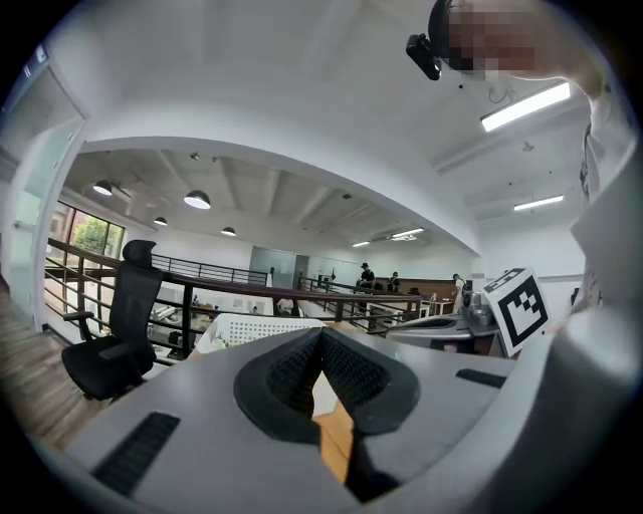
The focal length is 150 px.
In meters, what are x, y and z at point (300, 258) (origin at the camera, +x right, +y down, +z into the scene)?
(-0.982, 0.205, 7.378)

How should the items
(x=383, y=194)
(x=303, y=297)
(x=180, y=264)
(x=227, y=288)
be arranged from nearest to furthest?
(x=227, y=288)
(x=303, y=297)
(x=383, y=194)
(x=180, y=264)

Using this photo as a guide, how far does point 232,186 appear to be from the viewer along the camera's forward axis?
14.587 feet

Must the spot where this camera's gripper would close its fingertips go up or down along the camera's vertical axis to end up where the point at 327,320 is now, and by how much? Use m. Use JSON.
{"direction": "down", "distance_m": 0.567}

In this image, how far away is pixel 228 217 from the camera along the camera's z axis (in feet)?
19.489

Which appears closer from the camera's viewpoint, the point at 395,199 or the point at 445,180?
the point at 395,199

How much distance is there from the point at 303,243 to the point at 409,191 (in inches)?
222.86

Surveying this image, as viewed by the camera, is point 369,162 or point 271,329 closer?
point 271,329

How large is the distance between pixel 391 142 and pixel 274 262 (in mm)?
6338

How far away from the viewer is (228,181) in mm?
4067

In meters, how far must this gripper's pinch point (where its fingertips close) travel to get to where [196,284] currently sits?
1.254

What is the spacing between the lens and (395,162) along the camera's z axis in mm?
1953

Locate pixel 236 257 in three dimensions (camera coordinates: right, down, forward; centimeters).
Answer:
(-376.5, 14.2, 625.5)

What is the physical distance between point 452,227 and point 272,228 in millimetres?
6465

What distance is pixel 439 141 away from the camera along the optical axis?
75.65 inches

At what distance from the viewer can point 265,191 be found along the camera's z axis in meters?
4.814

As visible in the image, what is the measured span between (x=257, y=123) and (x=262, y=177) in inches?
128.34

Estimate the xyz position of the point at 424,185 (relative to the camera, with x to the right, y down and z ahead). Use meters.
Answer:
(1.817, -1.216, 2.215)

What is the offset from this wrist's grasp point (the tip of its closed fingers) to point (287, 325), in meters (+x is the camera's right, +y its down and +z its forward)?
(-0.128, 0.207, 0.403)

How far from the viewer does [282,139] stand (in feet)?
4.171

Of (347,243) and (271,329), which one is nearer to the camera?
(271,329)

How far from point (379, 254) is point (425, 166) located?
14.922 feet

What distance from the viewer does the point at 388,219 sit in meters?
5.132

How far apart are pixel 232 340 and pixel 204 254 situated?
712.9cm

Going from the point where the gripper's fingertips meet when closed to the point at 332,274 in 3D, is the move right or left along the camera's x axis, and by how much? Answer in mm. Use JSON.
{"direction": "right", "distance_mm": 489}

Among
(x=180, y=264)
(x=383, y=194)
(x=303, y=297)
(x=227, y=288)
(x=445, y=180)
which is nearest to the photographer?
(x=227, y=288)

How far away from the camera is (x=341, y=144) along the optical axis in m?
1.568
